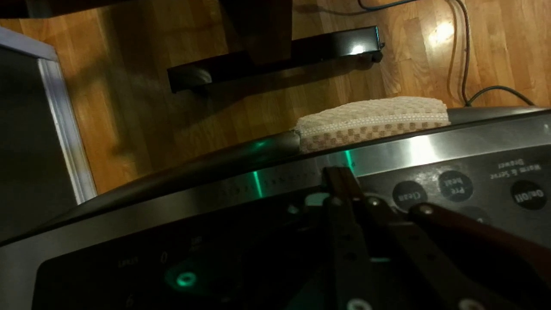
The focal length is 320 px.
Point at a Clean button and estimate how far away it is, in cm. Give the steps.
Pixel: (410, 195)
Opposite edges: (394, 201), (422, 186)
Size in the image = sqrt((422 - 394)^2 + (201 - 186)^2) = 32 px
True size ≈ 1.8 cm
Depth = focal length * true size / size in the image = 320 * 1.8 / 32 = 18.0 cm
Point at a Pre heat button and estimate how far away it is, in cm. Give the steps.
Pixel: (456, 185)
Opposite edges: (439, 187), (472, 184)
Size in the image = sqrt((472 - 439)^2 + (187 - 184)^2) = 33 px
True size ≈ 1.8 cm
Depth = focal length * true size / size in the image = 320 * 1.8 / 33 = 17.5 cm
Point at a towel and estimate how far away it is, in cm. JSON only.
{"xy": [374, 122], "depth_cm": 32.3}
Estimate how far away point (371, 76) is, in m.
1.011
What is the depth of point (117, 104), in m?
1.043
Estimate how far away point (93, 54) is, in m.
1.031
